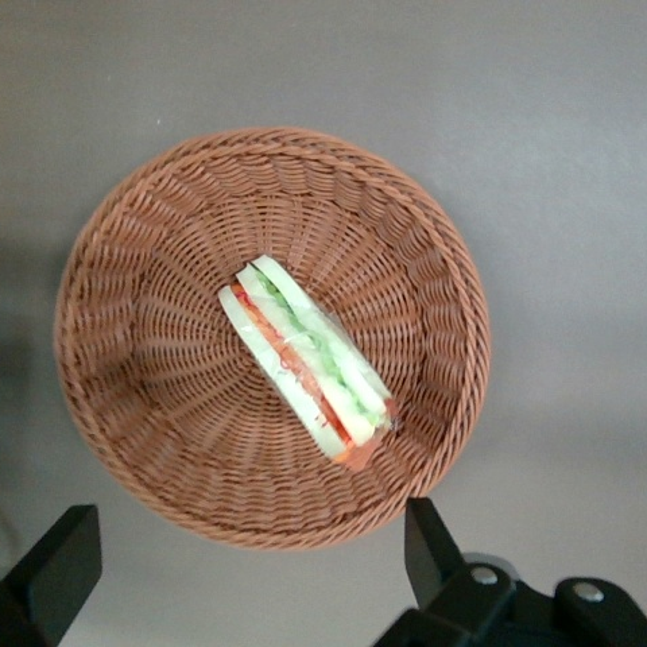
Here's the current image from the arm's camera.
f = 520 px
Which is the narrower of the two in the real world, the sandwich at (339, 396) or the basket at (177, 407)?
the sandwich
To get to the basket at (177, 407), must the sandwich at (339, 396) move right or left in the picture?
left
